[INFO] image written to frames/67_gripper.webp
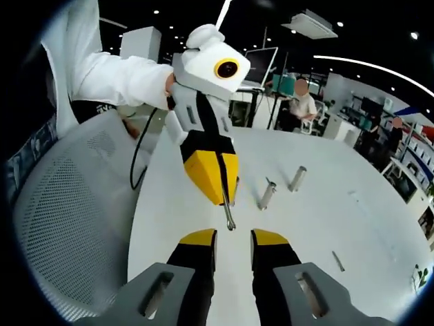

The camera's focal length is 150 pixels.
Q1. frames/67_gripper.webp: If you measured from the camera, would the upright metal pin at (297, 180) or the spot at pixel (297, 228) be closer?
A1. The spot at pixel (297, 228)

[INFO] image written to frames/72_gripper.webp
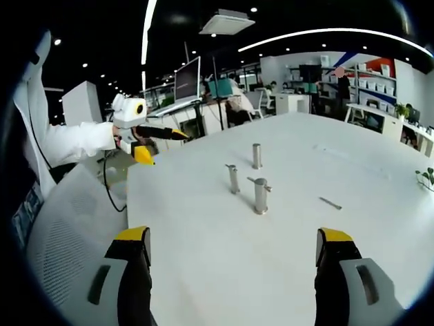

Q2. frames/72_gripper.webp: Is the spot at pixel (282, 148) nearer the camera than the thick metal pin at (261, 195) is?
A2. No

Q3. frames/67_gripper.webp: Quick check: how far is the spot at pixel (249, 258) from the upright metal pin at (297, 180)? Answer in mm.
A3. 203 millimeters

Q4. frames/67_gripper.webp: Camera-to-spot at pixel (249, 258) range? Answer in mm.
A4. 181 millimeters

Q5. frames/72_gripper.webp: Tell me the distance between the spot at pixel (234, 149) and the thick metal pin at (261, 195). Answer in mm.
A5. 299 millimeters

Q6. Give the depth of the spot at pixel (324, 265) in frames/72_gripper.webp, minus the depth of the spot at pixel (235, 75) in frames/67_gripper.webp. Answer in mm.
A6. -88 millimeters

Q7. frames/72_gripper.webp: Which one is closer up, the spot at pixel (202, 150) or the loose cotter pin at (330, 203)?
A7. The loose cotter pin at (330, 203)

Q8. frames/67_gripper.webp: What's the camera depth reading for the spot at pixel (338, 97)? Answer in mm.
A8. 3677 millimeters

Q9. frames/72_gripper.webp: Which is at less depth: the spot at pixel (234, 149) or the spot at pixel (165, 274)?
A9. The spot at pixel (165, 274)

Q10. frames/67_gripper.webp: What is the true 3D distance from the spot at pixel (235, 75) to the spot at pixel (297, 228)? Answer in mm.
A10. 270 millimeters

